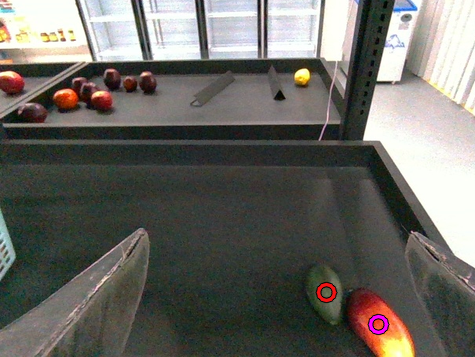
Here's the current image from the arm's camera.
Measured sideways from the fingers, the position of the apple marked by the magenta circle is 16.8 centimetres to the right.
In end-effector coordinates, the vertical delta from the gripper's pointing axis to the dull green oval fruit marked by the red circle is 33.2 centimetres down.
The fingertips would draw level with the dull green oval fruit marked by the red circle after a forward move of 24.9 centimetres.
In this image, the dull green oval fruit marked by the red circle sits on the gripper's right.
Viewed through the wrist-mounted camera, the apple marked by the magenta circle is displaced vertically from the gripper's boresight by 32.8 centimetres down.
